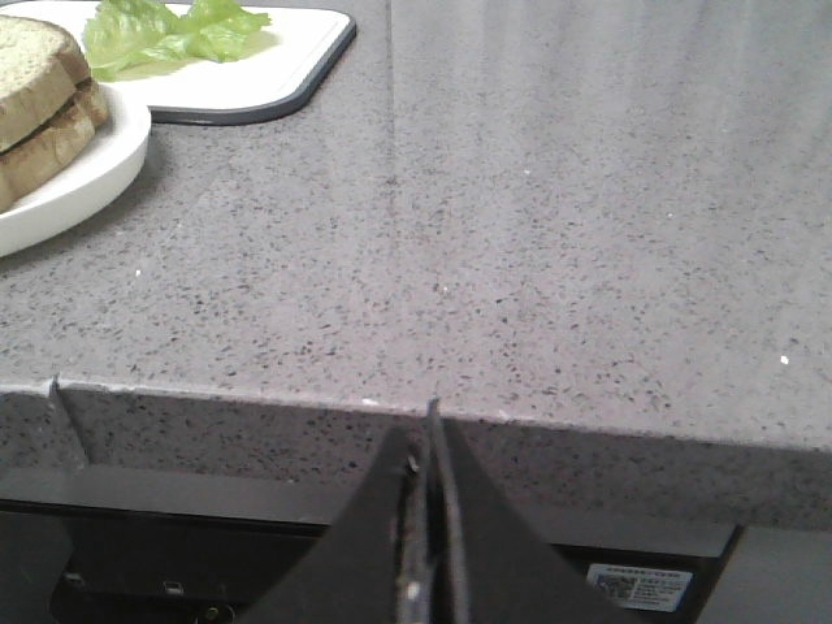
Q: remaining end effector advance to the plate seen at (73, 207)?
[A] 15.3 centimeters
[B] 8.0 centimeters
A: A
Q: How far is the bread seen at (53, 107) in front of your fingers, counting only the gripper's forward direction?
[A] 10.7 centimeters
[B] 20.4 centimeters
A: B
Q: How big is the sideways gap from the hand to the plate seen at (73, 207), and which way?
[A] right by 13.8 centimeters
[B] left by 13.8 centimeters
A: B
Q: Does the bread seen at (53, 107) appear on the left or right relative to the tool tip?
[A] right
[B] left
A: B
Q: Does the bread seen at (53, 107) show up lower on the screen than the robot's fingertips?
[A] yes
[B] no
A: B
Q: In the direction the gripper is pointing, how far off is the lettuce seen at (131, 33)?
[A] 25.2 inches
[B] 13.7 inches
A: B
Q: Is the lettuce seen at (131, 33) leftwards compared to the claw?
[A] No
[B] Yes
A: B
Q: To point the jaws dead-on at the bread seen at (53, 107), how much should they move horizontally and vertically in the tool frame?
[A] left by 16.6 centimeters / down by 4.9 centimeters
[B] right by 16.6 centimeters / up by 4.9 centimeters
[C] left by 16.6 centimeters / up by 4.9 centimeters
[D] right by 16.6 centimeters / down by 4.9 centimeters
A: C
